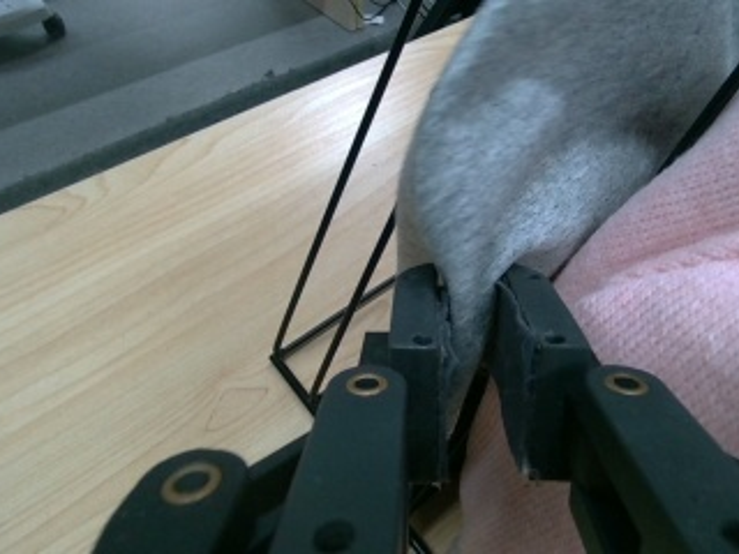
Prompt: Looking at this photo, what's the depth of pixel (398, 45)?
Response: The camera is 16.1 cm from pixel (398, 45).

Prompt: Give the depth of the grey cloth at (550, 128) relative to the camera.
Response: About 9.1 cm from the camera.

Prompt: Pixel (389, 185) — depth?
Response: Roughly 31.6 cm.

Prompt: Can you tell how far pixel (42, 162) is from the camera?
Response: It's roughly 119.5 cm from the lens.

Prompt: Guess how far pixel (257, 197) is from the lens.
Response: I'd estimate 31.1 cm.

